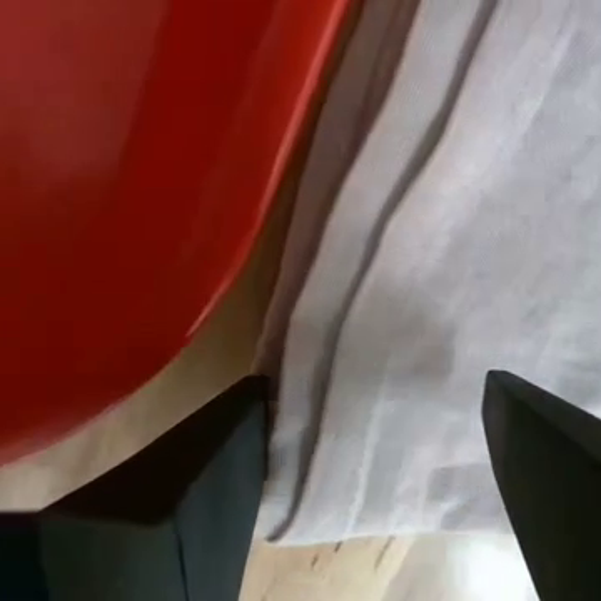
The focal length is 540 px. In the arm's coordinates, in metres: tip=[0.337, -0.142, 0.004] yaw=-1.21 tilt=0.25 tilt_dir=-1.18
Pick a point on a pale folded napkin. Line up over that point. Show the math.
Pale folded napkin: at (581, 219)
Spot straight below the gripper: (365, 379)
Gap right in the image: about 0.045 m
Gap up in the image: about 0.032 m
Image right, in the arm's axes = (cos(yaw), sin(yaw)) = (cos(-1.21), sin(-1.21)) = (0.353, -0.936)
Image up, in the arm's axes = (-sin(yaw), cos(yaw)) = (0.936, 0.353)
Move = gap right * image right + gap up * image up = 0.045 * (0.353, -0.936) + 0.032 * (0.936, 0.353) = (0.046, -0.031) m
Target = tip + move = (0.337, -0.142) + (0.046, -0.031) = (0.383, -0.173) m
Distance to move = sqrt(0.046^2 + (-0.031)^2) = 0.055 m
Lined up already (within 0.02 m)? 0.055 >= 0.02, so no
